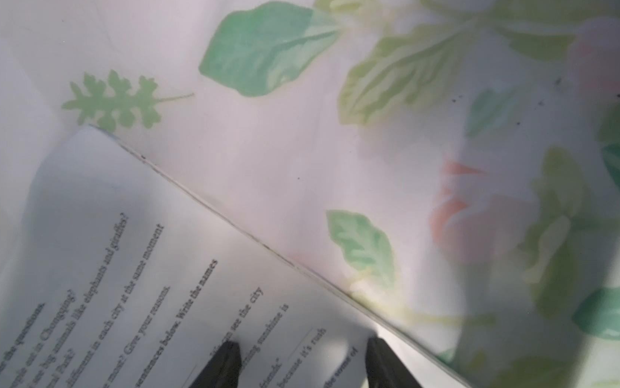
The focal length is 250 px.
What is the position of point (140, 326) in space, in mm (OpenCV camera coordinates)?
(-65, 48, 95)

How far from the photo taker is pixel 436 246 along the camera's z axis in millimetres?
102

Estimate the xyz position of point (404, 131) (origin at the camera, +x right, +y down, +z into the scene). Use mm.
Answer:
(37, -23, 99)

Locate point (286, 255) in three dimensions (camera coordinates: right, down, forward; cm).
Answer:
(-0.9, 2.3, 9.8)

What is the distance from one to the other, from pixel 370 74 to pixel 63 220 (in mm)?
128

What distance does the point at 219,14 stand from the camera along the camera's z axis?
9.3 cm

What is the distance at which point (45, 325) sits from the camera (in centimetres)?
9.3

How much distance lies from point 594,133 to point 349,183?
4.04 inches

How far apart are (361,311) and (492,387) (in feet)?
0.215

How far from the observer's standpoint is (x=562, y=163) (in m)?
0.104

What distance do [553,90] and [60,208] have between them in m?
0.197

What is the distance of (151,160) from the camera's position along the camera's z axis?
94 mm

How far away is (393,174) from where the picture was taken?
100 mm

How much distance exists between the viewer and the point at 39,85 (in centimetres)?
9.0

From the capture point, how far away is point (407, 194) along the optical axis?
0.330 feet

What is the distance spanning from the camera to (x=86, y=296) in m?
0.094
